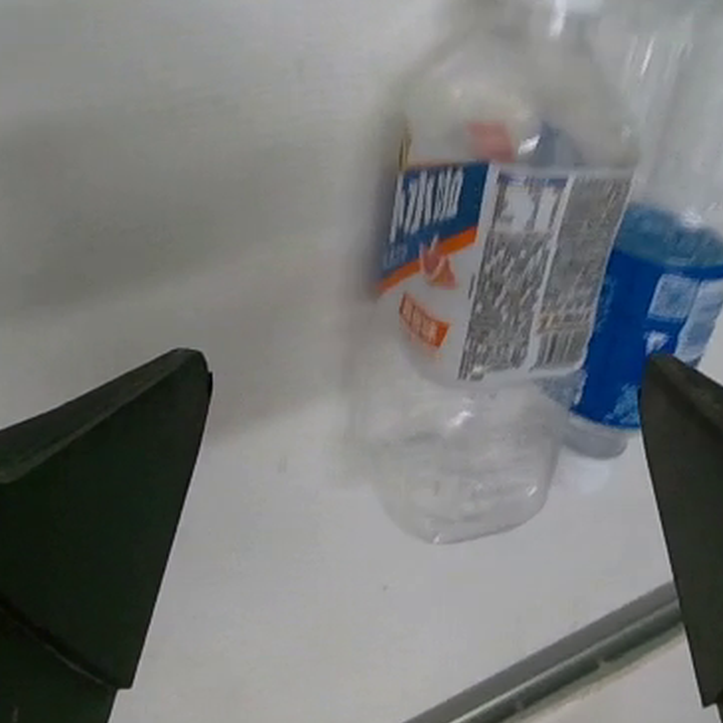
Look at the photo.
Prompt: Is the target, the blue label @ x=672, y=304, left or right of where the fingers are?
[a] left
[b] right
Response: [b] right

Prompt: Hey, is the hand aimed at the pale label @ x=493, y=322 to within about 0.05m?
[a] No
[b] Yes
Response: [a] No

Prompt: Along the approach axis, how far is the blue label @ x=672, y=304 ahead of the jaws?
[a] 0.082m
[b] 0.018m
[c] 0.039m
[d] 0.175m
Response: [a] 0.082m

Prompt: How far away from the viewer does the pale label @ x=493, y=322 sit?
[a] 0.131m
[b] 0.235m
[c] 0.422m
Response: [b] 0.235m

